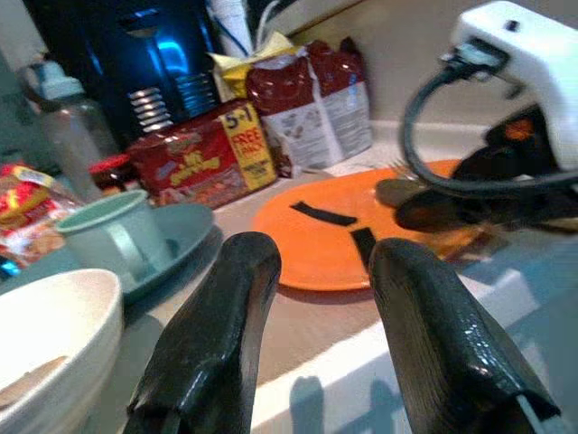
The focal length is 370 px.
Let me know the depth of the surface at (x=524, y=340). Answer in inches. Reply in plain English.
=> The estimated depth of the surface at (x=524, y=340) from the camera is 10.6 inches.
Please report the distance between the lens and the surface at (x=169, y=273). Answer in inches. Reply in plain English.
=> In this image, the depth of the surface at (x=169, y=273) is roughly 12.6 inches.
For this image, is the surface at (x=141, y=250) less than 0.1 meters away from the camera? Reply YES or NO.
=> NO
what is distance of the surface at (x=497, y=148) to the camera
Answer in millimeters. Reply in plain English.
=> The surface at (x=497, y=148) appears at a camera distance of 183 millimeters.
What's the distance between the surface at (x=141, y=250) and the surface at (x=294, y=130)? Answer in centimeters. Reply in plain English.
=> A string stretched from the surface at (x=141, y=250) to the surface at (x=294, y=130) would measure 26.8 centimeters.
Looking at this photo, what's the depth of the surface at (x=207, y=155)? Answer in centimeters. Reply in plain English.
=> The surface at (x=207, y=155) appears at a camera distance of 48.2 centimeters.
